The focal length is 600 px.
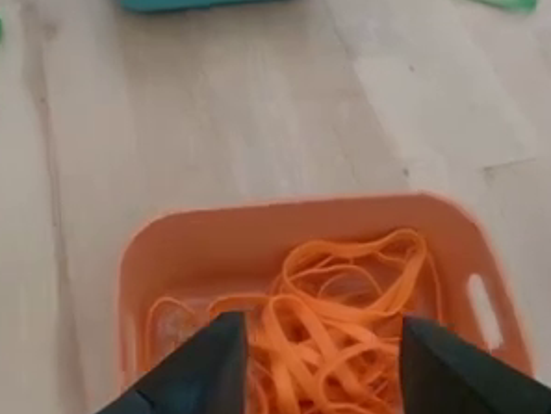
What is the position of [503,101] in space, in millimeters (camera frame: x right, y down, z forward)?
(144, -67, 384)

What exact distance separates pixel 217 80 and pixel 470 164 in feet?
0.517

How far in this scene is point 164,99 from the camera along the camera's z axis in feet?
1.167

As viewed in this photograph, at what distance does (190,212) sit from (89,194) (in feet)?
0.307

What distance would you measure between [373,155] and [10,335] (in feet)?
0.698

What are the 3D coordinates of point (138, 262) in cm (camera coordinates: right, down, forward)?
(-5.5, 2.2, 24.0)

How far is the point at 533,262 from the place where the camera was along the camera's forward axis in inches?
12.56

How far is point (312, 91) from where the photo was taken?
0.371 m

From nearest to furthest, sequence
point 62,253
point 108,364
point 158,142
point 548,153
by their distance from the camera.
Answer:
point 108,364 → point 62,253 → point 158,142 → point 548,153

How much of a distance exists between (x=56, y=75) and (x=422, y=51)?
231mm

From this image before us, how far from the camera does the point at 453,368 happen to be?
0.082 metres

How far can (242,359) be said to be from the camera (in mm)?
87

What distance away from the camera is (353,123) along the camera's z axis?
36.0 centimetres

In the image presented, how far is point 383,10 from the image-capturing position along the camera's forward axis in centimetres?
42.0

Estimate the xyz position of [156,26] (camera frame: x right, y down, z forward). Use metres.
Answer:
(-0.076, -0.115, 0.389)

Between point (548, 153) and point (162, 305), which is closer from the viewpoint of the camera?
point (162, 305)

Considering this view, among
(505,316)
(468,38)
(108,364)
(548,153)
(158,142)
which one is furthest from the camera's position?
(468,38)

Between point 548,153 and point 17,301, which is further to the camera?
point 548,153

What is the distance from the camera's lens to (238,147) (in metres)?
0.341

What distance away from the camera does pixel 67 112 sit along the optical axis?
34.3 centimetres

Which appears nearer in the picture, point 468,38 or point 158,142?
point 158,142

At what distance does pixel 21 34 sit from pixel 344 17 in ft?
0.681

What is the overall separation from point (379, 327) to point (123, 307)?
107 mm
